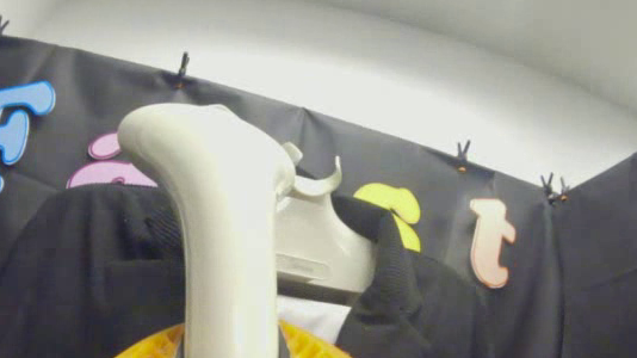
What distance is the dark jacket at (85, 292) from the camera at (m)? 0.186 meters
What distance is the garment steamer at (228, 304) from the camera at (m)? 0.105 meters
What distance is the spot at pixel (183, 339) from the camera at (m)? 0.105 meters
What distance is the spot at pixel (474, 316) from the camera at (m)? 0.283 meters
What distance is the spot at pixel (482, 197) from the camera at (m)? 0.988 meters
